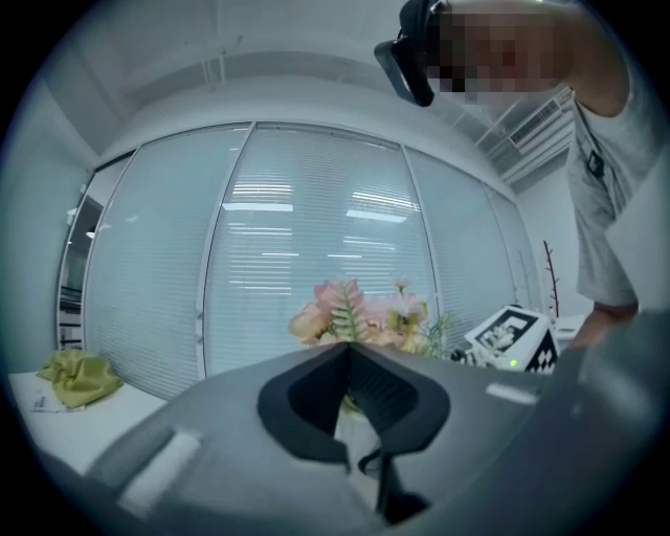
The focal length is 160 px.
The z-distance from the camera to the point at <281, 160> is 78.8 cm.
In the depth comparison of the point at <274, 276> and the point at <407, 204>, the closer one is the point at <274, 276>.
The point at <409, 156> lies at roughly 107.2 cm from the camera.
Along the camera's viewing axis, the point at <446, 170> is 116.8 cm out.
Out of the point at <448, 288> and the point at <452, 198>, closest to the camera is the point at <448, 288>.
